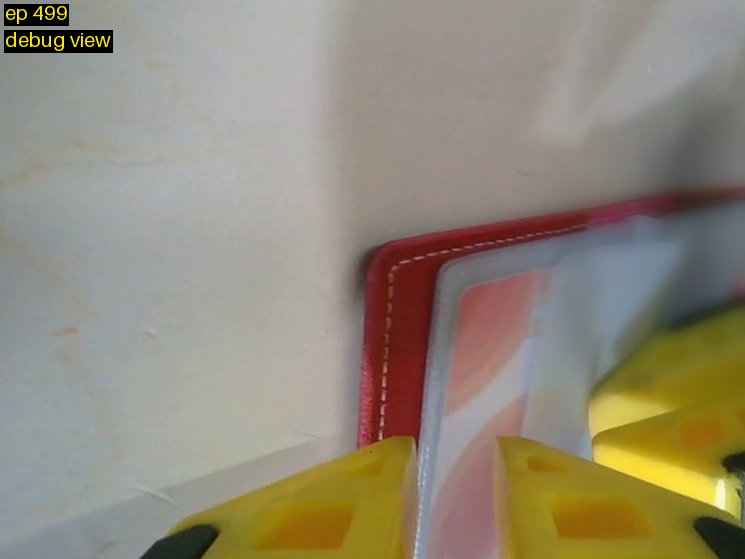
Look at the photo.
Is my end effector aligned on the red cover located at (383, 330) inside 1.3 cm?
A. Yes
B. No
B. No
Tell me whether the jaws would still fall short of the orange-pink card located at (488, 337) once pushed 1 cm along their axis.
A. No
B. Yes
B. Yes
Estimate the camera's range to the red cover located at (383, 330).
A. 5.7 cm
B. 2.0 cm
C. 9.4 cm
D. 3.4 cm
C. 9.4 cm
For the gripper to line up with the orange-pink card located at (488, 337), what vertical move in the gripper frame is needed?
up: 0.8 cm
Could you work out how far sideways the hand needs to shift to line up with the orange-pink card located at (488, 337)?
right: 0.7 cm
